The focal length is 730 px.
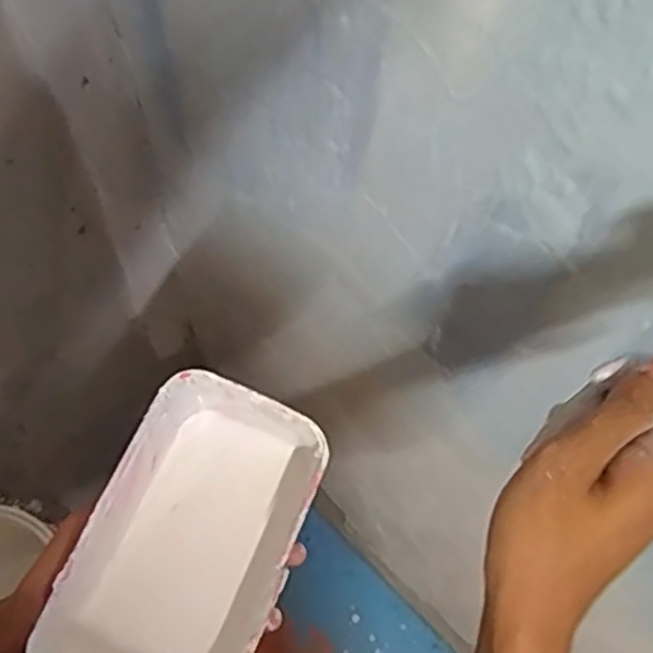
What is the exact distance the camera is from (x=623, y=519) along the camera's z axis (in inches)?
11.86

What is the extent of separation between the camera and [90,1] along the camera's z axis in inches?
24.51

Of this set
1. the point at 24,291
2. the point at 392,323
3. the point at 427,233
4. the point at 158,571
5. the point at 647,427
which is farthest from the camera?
the point at 24,291

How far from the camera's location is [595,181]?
1.260 feet

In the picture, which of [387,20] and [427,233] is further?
[427,233]

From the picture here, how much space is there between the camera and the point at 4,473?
1.062 m

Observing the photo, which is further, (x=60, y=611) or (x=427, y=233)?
(x=427, y=233)

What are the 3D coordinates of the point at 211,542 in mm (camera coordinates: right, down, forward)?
(-73, 137, 479)

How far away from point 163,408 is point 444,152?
9.38 inches

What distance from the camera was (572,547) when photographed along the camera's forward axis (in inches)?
12.06

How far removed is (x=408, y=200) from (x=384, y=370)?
27.5 centimetres

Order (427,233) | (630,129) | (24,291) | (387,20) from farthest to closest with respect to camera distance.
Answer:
(24,291) > (427,233) > (387,20) > (630,129)

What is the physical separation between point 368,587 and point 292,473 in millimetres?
1096

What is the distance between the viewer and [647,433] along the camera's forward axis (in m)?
0.313

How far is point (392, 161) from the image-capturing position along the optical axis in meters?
0.514

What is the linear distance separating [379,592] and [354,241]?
1045mm

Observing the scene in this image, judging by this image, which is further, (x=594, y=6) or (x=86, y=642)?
(x=86, y=642)

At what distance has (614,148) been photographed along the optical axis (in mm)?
360

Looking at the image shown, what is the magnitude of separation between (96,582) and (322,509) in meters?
1.108

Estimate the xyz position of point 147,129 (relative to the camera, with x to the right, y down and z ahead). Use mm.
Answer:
(-207, -228, 827)

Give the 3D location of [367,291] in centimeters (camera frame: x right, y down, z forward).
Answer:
(3.8, -3.3, 68.0)

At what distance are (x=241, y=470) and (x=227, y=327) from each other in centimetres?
72.2

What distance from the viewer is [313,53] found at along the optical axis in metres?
0.493
